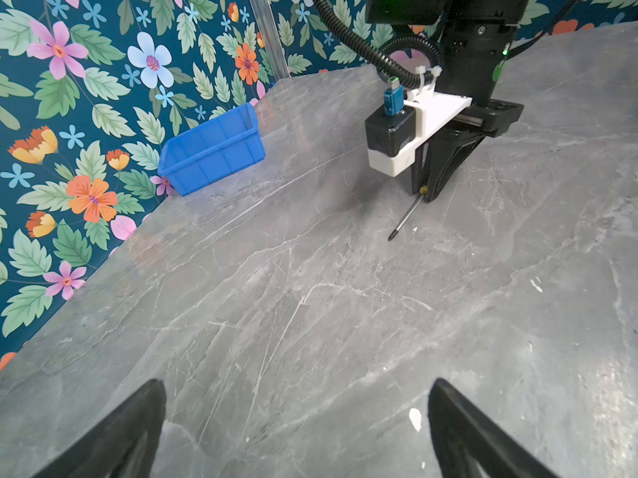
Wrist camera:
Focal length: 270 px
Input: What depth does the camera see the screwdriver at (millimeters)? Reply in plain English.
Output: The screwdriver sits about 331 millimeters away.
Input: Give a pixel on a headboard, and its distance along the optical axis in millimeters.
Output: I don't see the headboard anywhere in the frame.
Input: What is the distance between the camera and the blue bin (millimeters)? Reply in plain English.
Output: That's 472 millimeters.
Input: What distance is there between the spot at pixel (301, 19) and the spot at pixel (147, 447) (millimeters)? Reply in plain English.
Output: That's roughly 872 millimeters.
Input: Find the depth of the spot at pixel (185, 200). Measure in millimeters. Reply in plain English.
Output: It's 515 millimeters away.
